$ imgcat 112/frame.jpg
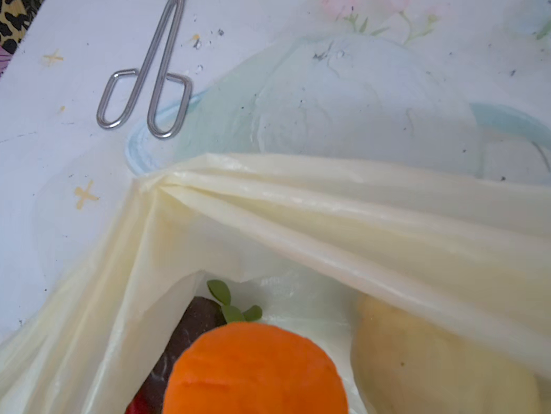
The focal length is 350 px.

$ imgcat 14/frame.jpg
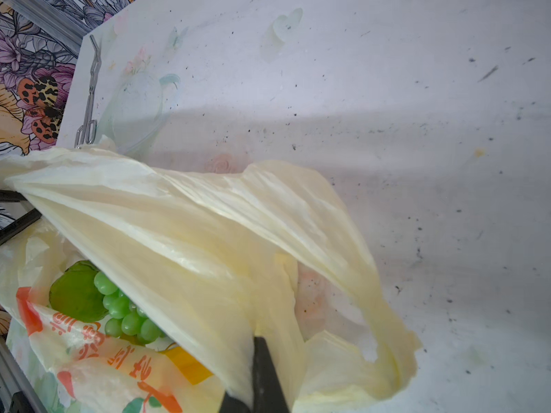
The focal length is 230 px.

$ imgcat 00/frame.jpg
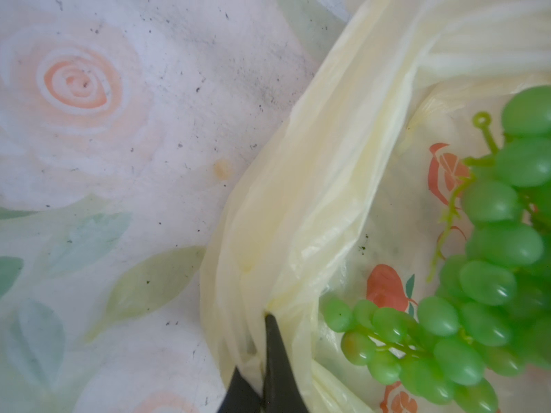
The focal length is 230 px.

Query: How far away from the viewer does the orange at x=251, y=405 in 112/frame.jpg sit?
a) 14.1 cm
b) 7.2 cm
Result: b
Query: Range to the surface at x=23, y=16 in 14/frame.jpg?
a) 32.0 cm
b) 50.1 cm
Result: b
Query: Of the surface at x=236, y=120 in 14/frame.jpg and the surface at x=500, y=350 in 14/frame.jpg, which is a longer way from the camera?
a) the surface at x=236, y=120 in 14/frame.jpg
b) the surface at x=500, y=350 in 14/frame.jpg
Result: a
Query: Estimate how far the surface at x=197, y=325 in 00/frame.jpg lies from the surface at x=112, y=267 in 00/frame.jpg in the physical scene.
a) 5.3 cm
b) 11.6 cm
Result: a
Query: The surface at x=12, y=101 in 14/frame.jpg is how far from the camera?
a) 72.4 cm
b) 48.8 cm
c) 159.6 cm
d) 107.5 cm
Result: b
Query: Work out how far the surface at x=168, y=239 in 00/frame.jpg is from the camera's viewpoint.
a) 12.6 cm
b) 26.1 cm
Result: a
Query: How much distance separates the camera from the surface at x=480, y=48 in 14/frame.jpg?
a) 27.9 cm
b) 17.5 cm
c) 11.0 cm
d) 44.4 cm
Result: b
